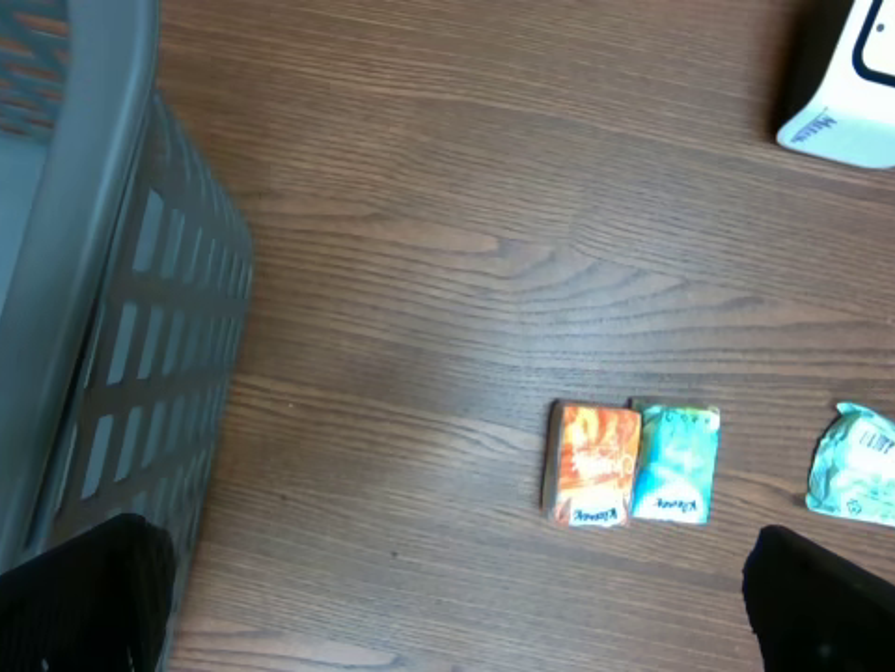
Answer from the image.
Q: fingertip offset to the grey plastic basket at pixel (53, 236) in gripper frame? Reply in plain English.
7.6 cm to the left, 3.9 cm up and 4.1 cm forward, relative to the hand.

